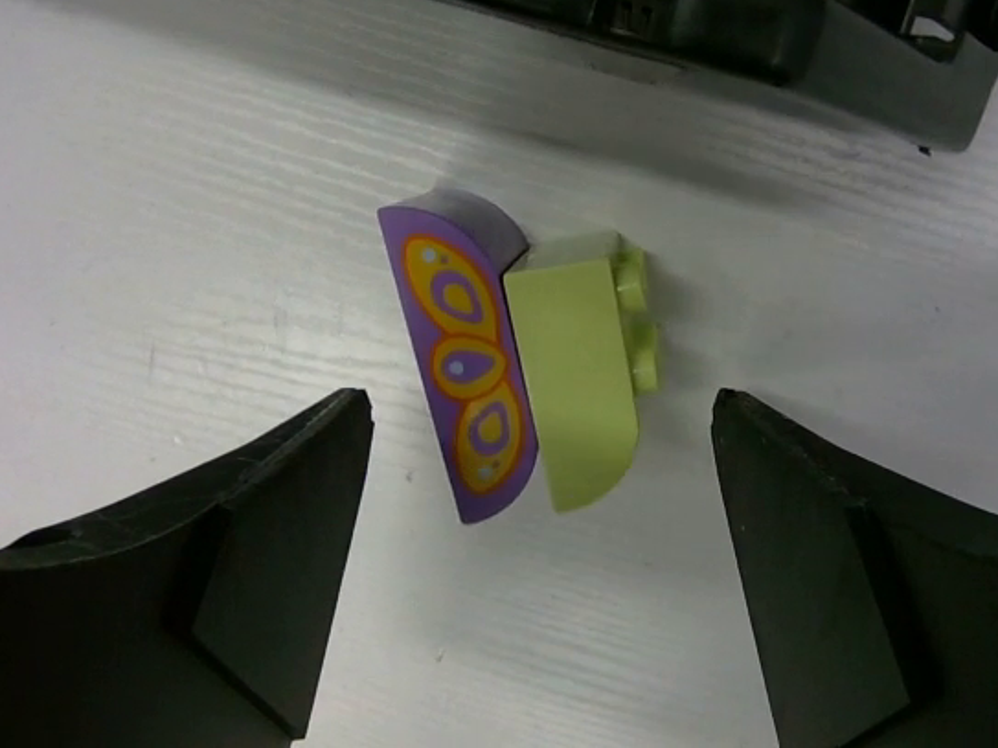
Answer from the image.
Compared with the black tray seen at <750, 2>, is the yellow-green brick seen at <587, 339> farther from the camera or closer to it?
farther
Which vertical direction in the frame gets the black tray seen at <750, 2> over to the yellow-green brick seen at <587, 339>?
down
What lateral direction in this image must the black tray seen at <750, 2> travel to become aligned with the gripper?
left
